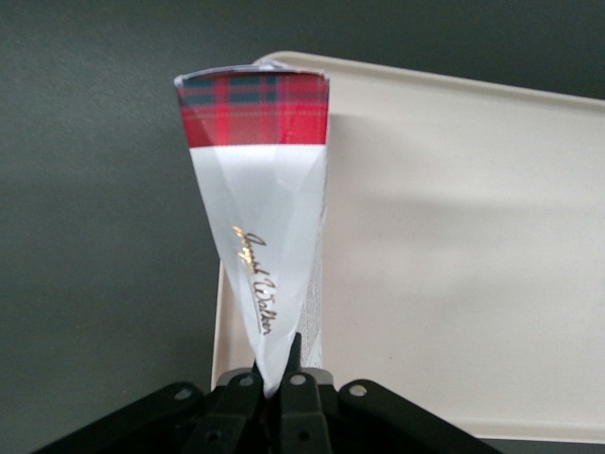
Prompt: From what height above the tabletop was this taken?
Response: 25.1 cm

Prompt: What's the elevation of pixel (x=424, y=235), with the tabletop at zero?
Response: 0.0 cm

